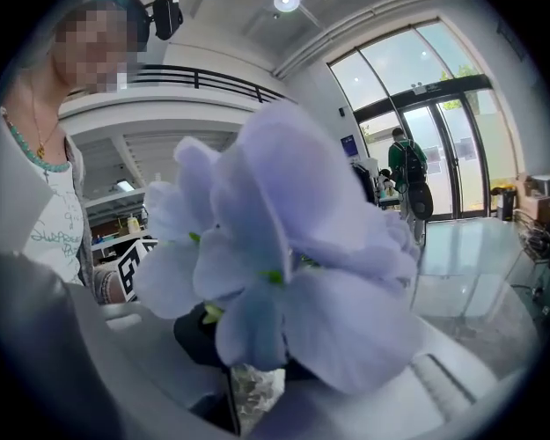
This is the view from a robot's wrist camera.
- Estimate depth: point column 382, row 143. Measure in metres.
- approx. 2.22 meters
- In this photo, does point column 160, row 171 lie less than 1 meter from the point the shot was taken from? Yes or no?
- no
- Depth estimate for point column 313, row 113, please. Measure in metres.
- approx. 2.78 meters
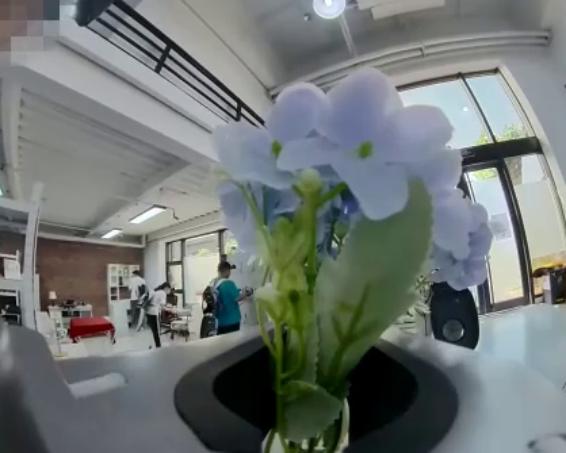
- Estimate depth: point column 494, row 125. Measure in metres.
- approx. 2.14 meters
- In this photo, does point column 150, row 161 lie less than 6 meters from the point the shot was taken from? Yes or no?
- yes
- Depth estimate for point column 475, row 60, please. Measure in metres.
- approx. 2.10 meters
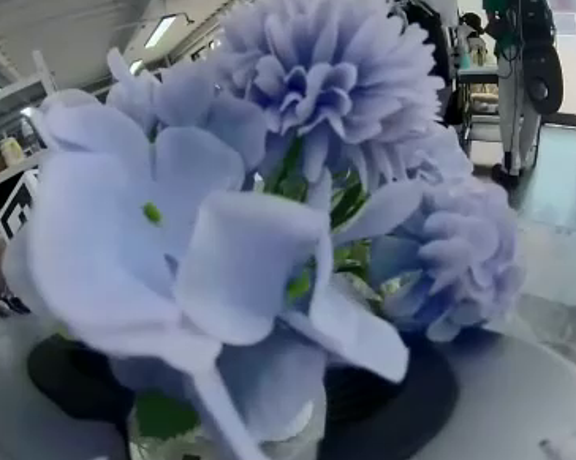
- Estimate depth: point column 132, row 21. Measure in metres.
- approx. 2.07 meters
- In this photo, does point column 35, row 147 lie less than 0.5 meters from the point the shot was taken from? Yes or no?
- no
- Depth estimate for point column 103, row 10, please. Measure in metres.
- approx. 1.51 meters
